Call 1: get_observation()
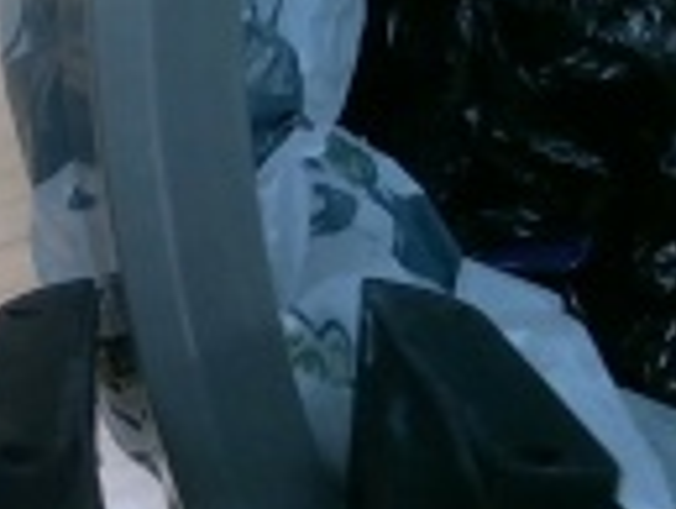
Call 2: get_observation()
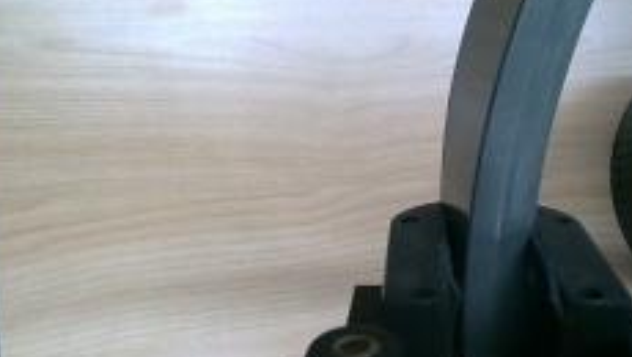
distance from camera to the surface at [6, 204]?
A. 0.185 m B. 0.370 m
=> B
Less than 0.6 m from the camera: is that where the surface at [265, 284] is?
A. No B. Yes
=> B
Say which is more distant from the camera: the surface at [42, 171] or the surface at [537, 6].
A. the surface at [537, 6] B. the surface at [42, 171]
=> B
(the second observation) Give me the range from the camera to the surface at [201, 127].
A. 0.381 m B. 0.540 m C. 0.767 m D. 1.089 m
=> A
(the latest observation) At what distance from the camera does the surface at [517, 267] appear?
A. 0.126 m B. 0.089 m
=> B
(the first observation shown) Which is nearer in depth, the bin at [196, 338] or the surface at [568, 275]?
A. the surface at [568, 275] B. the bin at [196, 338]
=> B
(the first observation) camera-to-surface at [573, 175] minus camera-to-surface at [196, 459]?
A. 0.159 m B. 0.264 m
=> A
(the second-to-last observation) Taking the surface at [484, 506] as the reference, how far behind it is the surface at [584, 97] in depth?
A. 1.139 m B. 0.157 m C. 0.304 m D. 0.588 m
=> B
